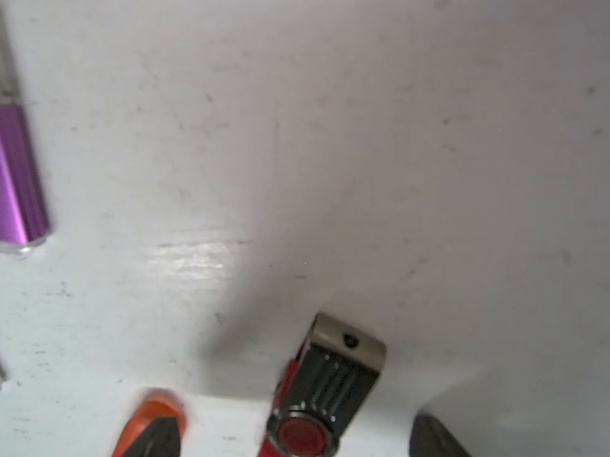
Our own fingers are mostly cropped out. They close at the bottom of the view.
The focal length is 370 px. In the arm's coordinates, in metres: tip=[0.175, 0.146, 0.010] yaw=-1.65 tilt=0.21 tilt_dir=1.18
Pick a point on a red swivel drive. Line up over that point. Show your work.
Red swivel drive: at (319, 401)
Going straight down, the gripper lands at: (285, 439)
Gap right in the image ≈ 0.008 m
Gap up in the image ≈ 0.016 m
Image right, in the arm's axes = (cos(yaw), sin(yaw)) = (cos(-1.65), sin(-1.65)) = (-0.079, -0.997)
Image up, in the arm's axes = (-sin(yaw), cos(yaw)) = (0.997, -0.079)
Move = gap right × image right + gap up × image up = 0.008 × (-0.079, -0.997) + 0.016 × (0.997, -0.079) = (0.015, -0.009) m
Target = tip + move = (0.175, 0.146) + (0.015, -0.009) = (0.190, 0.137) m
Length of the move = √(0.015² + (-0.009)²) = 0.017 m
Lined up before moving (within 0.02 m)? 0.017 < 0.02, so yes
